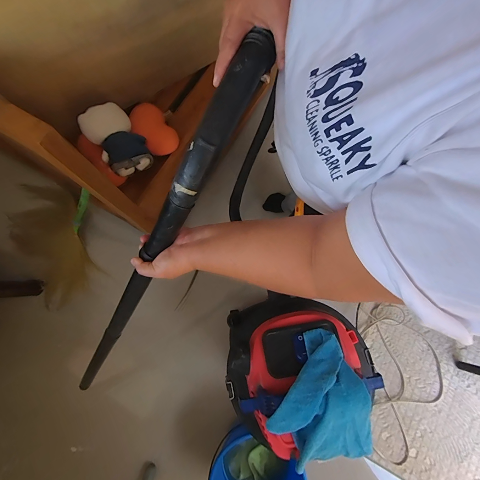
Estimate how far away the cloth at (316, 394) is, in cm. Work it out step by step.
Edge pixels: (319, 329), (319, 460)
True size ≈ 23.4 cm
Size in pixels = 460 - 329 = 131 px
Focal length ≈ 260 px
Distance = focal length * true size / size in pixels = 260 * 23.4 / 131 = 46.4 cm
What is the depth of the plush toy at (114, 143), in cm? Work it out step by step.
Edge pixels: (91, 106), (141, 171)
True size ≈ 23.1 cm
Size in pixels = sqrt((141 - 91)^2 + (171 - 106)^2) = 82 px
Distance = focal length * true size / size in pixels = 260 * 23.1 / 82 = 73.2 cm
